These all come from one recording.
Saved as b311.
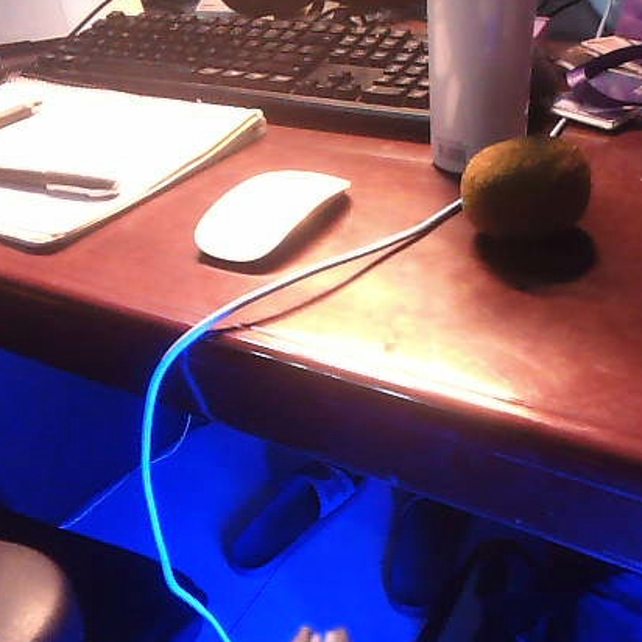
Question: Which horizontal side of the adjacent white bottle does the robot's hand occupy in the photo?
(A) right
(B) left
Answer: B

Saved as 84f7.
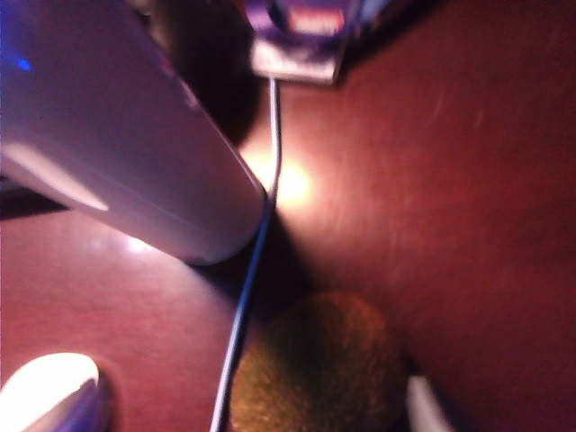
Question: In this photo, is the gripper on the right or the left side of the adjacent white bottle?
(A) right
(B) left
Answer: A

